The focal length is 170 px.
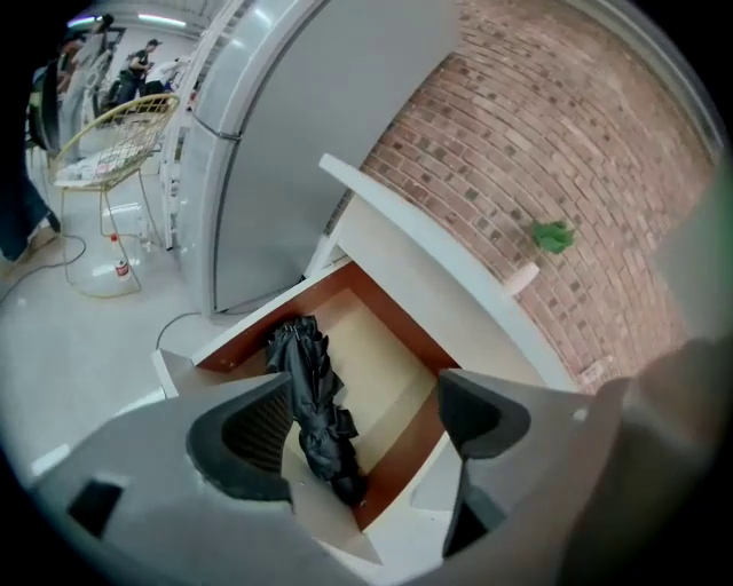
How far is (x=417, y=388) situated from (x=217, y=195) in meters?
0.626

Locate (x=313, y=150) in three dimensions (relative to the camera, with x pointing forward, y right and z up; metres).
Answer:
(0.430, -0.162, 0.422)

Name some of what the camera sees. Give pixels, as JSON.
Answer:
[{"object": "brick wall", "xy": [550, 149]}]

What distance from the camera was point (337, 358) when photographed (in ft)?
0.936

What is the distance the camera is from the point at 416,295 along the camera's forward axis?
19.0 cm

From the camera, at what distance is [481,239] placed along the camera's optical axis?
22.47 inches

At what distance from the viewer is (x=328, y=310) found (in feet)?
1.059

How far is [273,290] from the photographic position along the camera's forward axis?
0.852 m

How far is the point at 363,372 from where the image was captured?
286 mm

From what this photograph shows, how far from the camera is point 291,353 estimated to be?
20.1 centimetres

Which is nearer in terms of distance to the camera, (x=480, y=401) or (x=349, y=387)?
(x=480, y=401)

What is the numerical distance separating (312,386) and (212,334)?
0.665m

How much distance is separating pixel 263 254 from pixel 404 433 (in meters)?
0.710

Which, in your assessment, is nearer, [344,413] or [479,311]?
[479,311]

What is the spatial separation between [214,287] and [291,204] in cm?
40.8

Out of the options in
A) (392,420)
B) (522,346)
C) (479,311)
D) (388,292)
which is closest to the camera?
(522,346)

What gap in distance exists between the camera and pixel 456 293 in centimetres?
16.7

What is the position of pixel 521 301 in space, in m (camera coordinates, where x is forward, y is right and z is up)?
(0.549, 0.613, -0.049)
